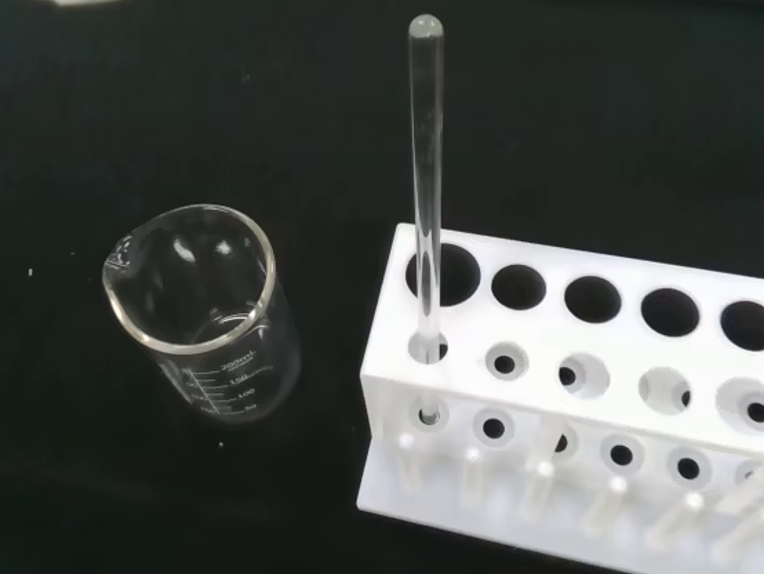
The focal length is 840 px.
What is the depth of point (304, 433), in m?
0.404
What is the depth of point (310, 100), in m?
0.506
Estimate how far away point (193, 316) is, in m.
0.396
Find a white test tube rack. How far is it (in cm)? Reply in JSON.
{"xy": [586, 398], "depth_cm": 31.1}
